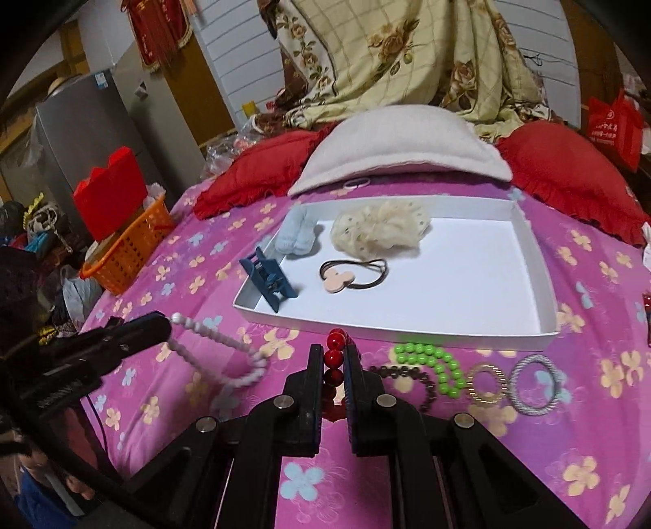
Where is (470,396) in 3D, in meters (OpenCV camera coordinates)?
(0.116, 0.087, 0.166)

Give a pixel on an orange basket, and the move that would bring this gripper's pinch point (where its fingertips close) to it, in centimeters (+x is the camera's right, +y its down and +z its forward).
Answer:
[130,248], offset (-49.3, -13.8, 34.9)

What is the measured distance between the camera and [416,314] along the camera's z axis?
0.235 meters

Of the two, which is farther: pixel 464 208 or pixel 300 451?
pixel 464 208

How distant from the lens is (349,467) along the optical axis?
0.160m

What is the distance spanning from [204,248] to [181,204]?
396 millimetres

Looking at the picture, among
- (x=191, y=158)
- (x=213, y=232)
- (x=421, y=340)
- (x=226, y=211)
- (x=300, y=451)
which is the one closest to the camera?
(x=300, y=451)

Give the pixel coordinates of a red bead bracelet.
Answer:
(335, 358)

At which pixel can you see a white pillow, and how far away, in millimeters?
[403,151], 371 millimeters

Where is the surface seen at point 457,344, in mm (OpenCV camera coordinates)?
(111, 47, 192)

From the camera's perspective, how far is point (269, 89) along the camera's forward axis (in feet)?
2.970

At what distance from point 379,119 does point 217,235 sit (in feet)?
1.358

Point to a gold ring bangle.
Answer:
(488, 383)

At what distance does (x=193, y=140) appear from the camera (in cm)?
118.7

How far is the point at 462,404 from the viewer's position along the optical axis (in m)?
0.165

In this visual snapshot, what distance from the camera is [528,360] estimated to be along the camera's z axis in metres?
0.161

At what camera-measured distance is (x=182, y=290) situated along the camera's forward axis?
393 mm

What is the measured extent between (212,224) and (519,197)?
618mm

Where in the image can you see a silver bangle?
(535,385)

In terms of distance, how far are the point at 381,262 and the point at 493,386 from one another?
18.5 centimetres

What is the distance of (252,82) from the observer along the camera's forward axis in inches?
34.76

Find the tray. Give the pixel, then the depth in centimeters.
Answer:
(541, 261), 18.7 centimeters

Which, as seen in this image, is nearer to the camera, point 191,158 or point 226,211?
point 226,211
